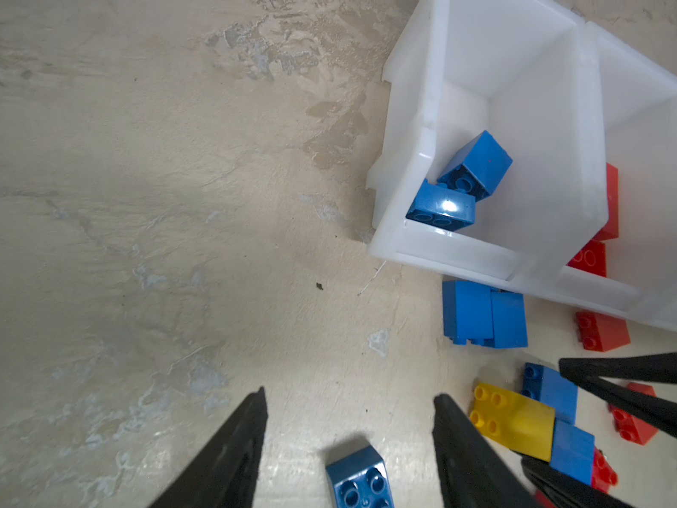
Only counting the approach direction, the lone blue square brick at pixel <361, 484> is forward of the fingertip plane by 3 cm.
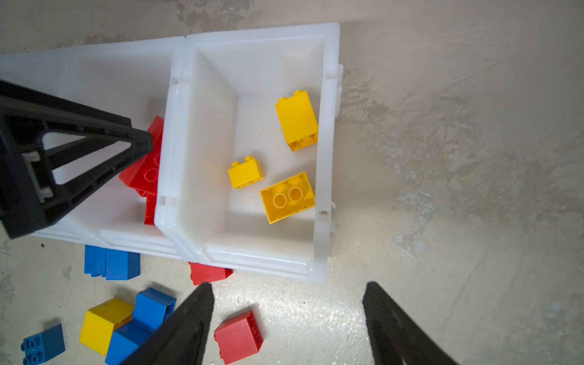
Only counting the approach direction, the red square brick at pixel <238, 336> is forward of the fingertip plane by 6 cm.
